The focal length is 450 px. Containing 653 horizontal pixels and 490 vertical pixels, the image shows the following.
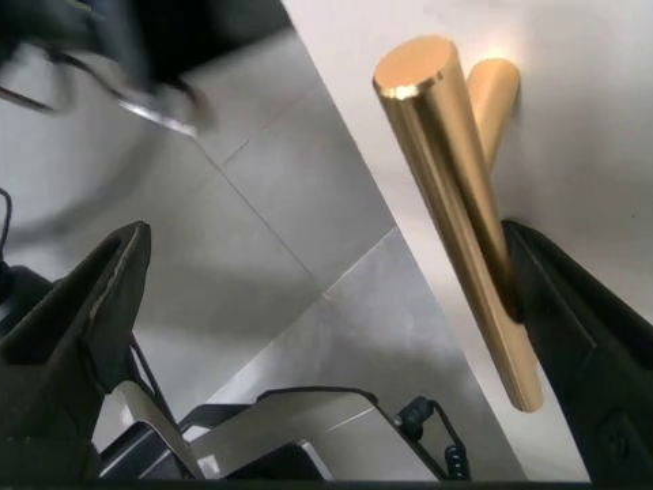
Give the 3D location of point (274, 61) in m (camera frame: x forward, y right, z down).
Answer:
(0.589, -0.070, -0.245)

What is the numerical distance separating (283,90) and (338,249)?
32.9 centimetres

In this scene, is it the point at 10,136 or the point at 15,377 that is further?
the point at 10,136

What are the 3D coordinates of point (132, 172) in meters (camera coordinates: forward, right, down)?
(0.586, -0.264, -0.099)

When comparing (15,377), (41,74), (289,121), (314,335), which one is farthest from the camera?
(314,335)

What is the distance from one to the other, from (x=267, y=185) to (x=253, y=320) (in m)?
0.284

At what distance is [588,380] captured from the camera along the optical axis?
87 millimetres

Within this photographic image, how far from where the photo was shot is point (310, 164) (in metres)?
0.709

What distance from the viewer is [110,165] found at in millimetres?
568

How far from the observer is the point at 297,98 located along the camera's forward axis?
63.5 cm

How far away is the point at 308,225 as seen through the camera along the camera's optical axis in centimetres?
77.9

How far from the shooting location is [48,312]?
0.080m

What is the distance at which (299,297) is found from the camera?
2.847 ft

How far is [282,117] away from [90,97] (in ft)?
0.835

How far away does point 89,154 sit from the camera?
0.548m

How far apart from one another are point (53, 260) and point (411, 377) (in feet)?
1.918

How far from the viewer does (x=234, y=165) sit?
650mm

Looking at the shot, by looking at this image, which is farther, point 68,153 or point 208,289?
point 208,289

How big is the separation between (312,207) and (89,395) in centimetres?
68.3

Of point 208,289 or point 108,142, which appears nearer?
point 108,142

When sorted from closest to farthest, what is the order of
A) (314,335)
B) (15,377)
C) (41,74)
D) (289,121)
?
1. (15,377)
2. (41,74)
3. (289,121)
4. (314,335)

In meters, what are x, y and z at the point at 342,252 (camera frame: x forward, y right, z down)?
(0.852, 0.029, 0.014)

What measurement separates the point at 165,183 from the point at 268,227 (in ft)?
0.628
